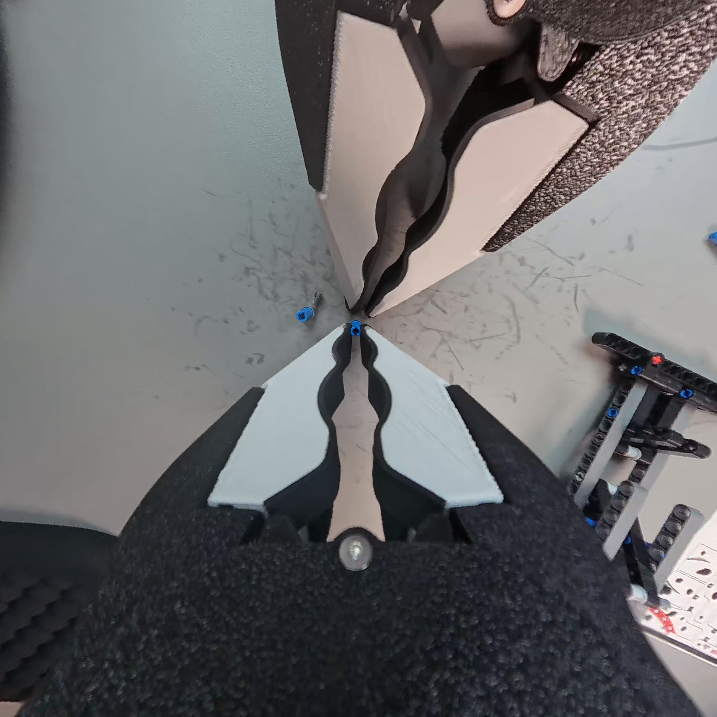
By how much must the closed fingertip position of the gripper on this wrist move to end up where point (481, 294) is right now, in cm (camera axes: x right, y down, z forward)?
(6.5, -1.9, 0.6)

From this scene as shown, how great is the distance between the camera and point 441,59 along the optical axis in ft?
0.437

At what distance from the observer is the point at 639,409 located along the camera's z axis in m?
0.167

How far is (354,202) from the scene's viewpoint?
100mm

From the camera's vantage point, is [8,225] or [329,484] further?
[8,225]

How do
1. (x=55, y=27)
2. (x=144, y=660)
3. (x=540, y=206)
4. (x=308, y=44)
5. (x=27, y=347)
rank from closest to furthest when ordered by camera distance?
1. (x=144, y=660)
2. (x=308, y=44)
3. (x=540, y=206)
4. (x=55, y=27)
5. (x=27, y=347)

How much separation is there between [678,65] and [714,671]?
388mm

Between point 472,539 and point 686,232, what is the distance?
19.8 cm

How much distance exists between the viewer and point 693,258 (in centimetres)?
15.5

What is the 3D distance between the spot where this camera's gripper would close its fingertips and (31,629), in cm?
26.7

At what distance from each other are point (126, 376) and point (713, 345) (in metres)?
0.325

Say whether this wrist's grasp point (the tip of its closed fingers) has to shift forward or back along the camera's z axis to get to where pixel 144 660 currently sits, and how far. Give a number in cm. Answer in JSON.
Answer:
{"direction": "back", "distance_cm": 11.2}

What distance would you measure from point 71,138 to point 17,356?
11.6 cm

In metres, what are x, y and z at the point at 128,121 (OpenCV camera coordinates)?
(-0.105, -0.109, 0.138)

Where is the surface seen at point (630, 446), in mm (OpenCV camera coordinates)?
(152, 49, 169)

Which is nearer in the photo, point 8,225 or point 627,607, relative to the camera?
point 627,607

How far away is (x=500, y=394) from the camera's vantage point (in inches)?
6.77

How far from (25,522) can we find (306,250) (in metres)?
0.242

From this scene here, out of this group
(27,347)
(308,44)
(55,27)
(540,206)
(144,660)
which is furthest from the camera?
(27,347)

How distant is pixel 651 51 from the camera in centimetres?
6.2

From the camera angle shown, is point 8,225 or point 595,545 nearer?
point 595,545

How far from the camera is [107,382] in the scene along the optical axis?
168mm

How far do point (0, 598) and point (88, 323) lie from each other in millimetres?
172

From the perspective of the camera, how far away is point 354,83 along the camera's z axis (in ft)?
0.243

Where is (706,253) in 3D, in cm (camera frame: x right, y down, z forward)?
(17.8, -5.4, 15.4)

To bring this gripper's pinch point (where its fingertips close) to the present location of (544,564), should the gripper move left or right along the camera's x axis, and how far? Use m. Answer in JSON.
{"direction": "right", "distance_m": 0.033}

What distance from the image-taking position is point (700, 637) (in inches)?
8.47
